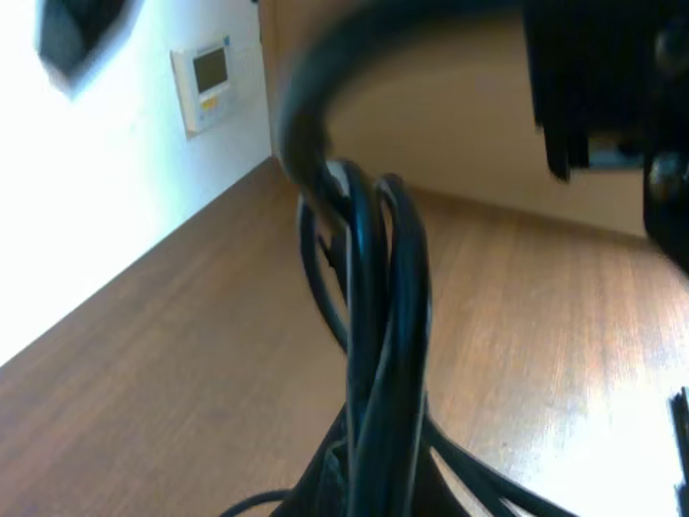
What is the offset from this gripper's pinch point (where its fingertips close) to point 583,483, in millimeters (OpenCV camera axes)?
(229, 189, 344)

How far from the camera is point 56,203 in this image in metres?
0.578

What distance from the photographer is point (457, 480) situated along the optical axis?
17.87 inches

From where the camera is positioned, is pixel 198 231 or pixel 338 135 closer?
pixel 198 231

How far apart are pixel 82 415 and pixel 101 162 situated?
0.309 metres

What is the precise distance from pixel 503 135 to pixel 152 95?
556 mm

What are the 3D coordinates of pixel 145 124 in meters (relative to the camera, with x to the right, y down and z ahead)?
(-0.274, -0.187, 0.670)

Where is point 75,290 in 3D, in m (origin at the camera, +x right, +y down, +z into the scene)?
(-0.347, 0.042, 0.631)

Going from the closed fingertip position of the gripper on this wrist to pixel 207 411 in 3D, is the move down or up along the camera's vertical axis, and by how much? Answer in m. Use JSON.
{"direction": "down", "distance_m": 0.131}

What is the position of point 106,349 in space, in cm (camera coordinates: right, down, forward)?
(-28.4, 11.0, 58.4)

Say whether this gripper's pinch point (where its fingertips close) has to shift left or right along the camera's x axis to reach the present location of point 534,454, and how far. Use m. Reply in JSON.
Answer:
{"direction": "right", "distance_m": 0.190}

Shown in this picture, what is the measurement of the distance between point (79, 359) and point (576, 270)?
695 mm

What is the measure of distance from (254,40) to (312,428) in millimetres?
681

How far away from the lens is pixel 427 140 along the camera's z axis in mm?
856

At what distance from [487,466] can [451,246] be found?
37.6cm

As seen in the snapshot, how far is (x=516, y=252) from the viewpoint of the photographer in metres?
0.743

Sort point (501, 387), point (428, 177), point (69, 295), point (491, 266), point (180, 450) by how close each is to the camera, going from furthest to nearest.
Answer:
point (428, 177), point (491, 266), point (69, 295), point (501, 387), point (180, 450)

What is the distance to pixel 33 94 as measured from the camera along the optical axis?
20.58 inches

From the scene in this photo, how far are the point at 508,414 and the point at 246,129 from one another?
67.7cm

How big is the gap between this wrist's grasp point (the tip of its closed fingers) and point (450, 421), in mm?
441

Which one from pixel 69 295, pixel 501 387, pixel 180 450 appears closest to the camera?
pixel 180 450

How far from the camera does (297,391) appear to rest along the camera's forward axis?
1.745 feet

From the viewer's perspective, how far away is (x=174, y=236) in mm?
769

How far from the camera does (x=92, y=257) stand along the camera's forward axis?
64.5 cm

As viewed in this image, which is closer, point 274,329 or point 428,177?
point 274,329

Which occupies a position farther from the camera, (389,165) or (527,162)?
(389,165)

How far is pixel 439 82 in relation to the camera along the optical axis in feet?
2.594
